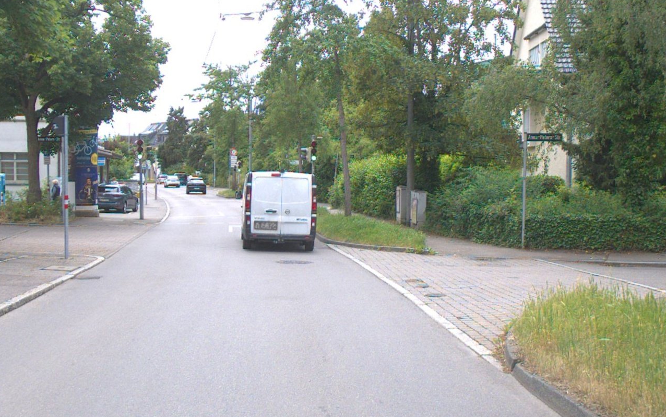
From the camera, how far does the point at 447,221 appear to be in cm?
2862

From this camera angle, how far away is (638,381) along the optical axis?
18.3ft

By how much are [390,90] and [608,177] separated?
27.2 ft

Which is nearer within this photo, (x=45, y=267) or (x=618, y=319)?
(x=618, y=319)

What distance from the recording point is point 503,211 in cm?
2362

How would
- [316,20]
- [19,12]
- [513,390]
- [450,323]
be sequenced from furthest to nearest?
[316,20]
[19,12]
[450,323]
[513,390]

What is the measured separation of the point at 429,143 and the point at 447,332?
21.3m

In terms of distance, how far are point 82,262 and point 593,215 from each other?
1273 cm

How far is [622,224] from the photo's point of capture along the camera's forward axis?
21.0 m

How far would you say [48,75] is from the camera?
31364 millimetres

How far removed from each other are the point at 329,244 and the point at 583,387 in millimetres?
17833

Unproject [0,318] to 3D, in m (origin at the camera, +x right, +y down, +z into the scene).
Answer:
(-4.11, 1.30, 10.34)

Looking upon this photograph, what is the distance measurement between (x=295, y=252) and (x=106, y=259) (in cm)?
470

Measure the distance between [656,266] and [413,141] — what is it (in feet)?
44.7

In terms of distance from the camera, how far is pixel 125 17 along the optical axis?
1247 inches

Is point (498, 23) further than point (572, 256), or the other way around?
point (498, 23)

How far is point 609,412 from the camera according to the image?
217 inches

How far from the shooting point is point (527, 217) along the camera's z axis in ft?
74.2

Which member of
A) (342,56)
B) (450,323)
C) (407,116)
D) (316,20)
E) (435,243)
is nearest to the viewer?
(450,323)

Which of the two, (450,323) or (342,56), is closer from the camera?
(450,323)

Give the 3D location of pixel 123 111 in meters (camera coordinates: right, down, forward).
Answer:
(-8.23, -3.64, 32.86)

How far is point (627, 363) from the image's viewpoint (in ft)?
20.8

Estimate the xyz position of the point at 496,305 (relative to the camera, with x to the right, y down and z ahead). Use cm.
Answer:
(221, 126, 1149)
